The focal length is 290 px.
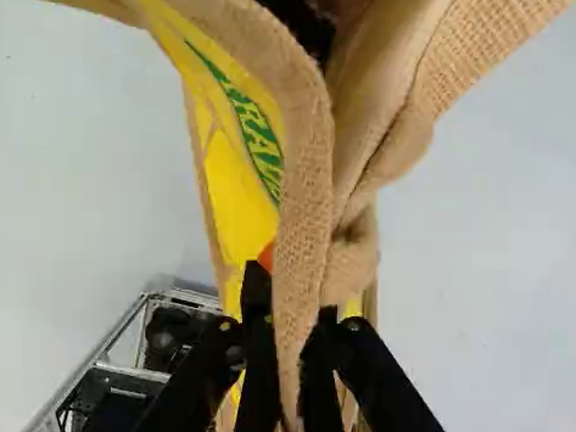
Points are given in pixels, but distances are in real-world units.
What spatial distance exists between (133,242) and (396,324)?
0.75 metres

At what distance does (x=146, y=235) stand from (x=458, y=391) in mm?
1024

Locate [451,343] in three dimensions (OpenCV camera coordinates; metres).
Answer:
(0.474, 0.371, 0.860)

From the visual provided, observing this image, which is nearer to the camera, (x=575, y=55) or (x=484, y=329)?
(x=575, y=55)

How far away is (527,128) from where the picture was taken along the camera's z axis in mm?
682

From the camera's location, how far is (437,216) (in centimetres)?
74.5

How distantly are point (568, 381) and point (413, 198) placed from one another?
81.8cm

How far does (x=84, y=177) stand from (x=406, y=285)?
0.87 metres

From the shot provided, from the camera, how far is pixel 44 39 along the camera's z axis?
1.998 ft

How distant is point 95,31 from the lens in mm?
606

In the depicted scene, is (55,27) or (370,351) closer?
(370,351)

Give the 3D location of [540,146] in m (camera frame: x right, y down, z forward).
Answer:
(0.614, -0.169, 0.695)

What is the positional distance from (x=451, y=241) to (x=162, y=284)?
2.533 ft

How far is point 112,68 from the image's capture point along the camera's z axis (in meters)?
0.63

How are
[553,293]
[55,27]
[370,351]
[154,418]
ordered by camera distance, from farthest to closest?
1. [553,293]
2. [55,27]
3. [370,351]
4. [154,418]

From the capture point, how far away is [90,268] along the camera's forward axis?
767 millimetres

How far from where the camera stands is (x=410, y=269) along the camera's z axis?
31.03 inches

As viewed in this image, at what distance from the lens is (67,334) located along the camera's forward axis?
32.30 inches

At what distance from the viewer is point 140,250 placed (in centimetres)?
75.7

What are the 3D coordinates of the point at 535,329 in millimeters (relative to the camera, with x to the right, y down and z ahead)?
(719, 329, 850)

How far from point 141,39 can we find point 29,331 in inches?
33.09

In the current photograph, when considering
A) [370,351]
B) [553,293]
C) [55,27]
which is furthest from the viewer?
[553,293]

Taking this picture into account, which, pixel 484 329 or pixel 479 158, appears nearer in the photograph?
pixel 479 158
